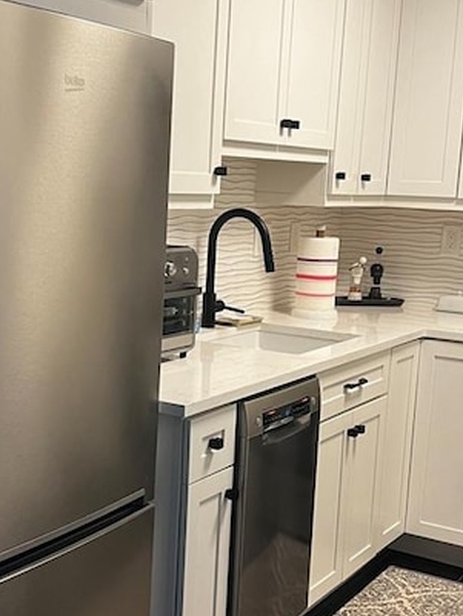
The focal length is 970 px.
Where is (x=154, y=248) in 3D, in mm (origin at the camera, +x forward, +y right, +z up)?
(2066, -165, 127)

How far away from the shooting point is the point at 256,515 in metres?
2.56

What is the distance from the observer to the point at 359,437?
3.24 meters

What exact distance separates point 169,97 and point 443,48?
207cm

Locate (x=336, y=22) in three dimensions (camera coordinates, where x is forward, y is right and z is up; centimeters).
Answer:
(336, 36, 97)

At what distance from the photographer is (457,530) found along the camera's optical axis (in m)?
3.66

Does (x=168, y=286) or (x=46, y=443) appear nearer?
(x=46, y=443)

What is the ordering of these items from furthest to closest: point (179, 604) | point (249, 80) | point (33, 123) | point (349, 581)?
point (349, 581), point (249, 80), point (179, 604), point (33, 123)

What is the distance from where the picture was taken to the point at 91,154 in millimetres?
1832

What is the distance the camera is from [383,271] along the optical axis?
4296 millimetres

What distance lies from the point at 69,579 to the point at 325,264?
2.04 metres

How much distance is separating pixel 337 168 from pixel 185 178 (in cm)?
109

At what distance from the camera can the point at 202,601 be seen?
2415mm

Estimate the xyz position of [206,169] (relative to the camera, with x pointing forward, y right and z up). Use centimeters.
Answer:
(270, -7, 38)

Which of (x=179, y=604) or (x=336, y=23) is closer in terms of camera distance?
(x=179, y=604)

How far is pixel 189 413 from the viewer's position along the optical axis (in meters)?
2.25

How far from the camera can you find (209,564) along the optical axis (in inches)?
95.4

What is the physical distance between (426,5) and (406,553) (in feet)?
7.04

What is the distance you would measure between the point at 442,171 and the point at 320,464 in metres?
1.45

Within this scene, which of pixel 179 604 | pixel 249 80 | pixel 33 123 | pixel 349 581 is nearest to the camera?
pixel 33 123

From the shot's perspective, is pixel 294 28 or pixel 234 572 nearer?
pixel 234 572

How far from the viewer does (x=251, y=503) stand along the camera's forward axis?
2.53 metres

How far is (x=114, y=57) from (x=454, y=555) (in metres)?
2.56
